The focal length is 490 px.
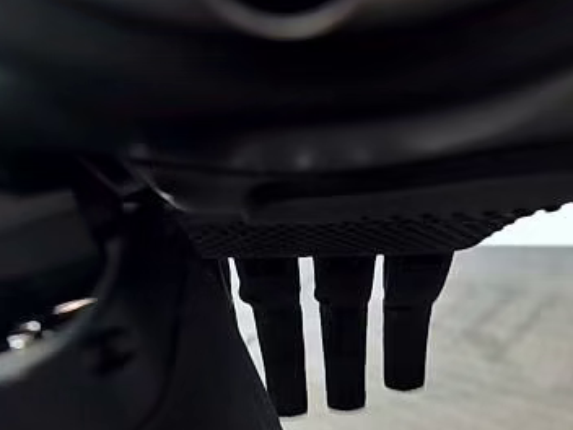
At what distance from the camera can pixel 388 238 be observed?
0.286 ft

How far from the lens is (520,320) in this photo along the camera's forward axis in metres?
0.880

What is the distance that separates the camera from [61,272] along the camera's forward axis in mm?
58

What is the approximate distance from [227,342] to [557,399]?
2.574ft

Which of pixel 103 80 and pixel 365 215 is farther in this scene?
pixel 365 215

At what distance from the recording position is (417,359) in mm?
148

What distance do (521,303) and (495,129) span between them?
97.1cm

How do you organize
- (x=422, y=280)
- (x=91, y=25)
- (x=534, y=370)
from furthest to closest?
(x=534, y=370), (x=422, y=280), (x=91, y=25)

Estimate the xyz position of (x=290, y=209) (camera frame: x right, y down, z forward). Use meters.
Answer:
(0.001, -0.001, 0.071)

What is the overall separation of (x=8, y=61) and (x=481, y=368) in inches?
35.66

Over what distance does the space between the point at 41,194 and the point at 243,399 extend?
0.122 ft

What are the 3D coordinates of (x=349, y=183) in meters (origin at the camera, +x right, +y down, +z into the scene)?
(0.009, -0.004, 0.070)

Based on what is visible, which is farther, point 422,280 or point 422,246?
point 422,280

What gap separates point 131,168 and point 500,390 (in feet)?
2.764

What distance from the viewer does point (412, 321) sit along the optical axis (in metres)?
0.140

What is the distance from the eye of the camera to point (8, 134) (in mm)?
58

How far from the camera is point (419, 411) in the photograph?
818 mm

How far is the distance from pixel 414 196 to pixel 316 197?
0.57 inches

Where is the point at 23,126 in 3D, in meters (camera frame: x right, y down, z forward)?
(-0.028, -0.009, 0.058)

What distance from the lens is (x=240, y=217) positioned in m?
0.072

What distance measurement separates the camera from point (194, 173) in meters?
0.065

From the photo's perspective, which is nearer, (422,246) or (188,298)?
(188,298)

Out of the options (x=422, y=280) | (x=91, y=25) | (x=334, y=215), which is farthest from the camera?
(x=422, y=280)
